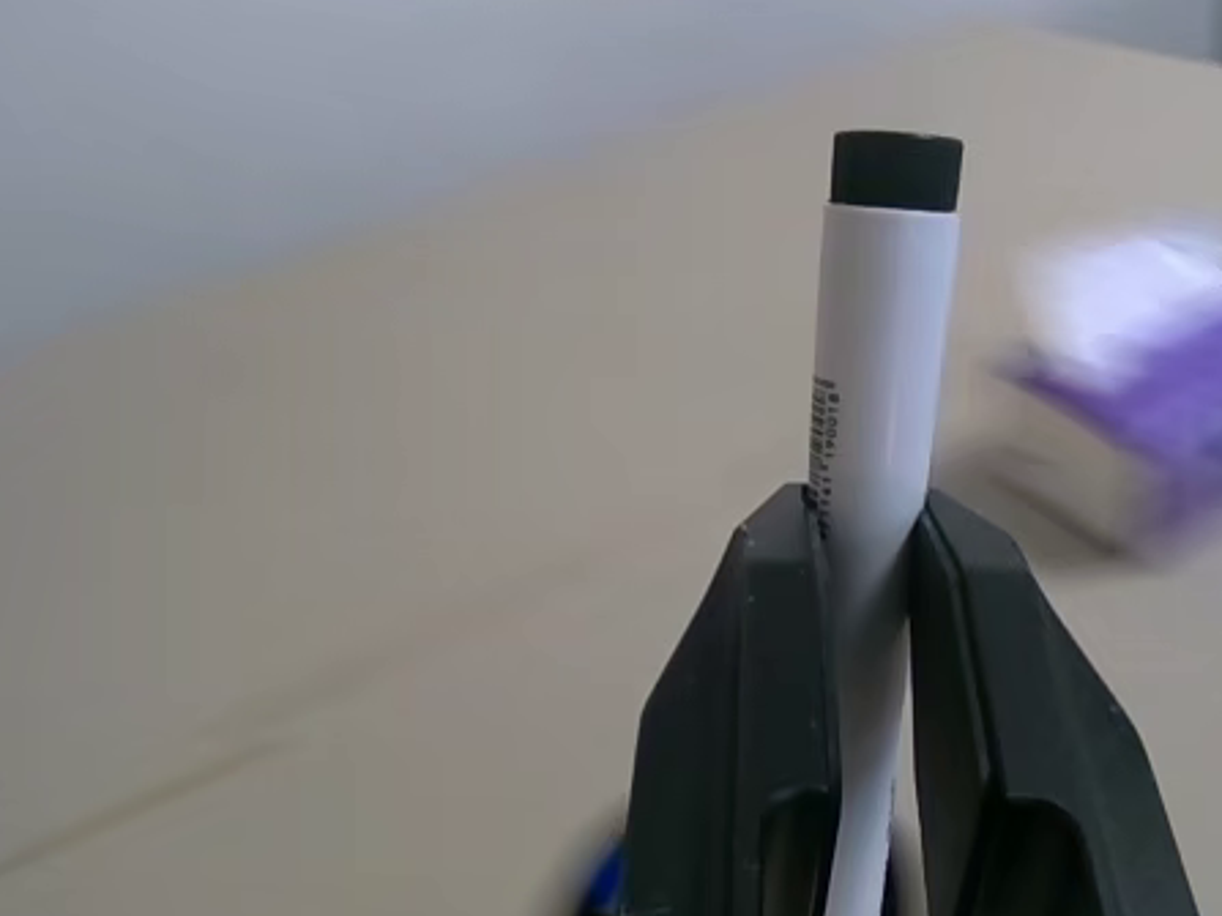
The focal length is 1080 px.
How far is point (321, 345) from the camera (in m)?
0.80
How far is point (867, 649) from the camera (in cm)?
12.5
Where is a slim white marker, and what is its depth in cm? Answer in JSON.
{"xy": [889, 244], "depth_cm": 11.5}
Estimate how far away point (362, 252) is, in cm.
93.1
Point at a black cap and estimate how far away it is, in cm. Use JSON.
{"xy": [889, 170], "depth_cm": 11.4}
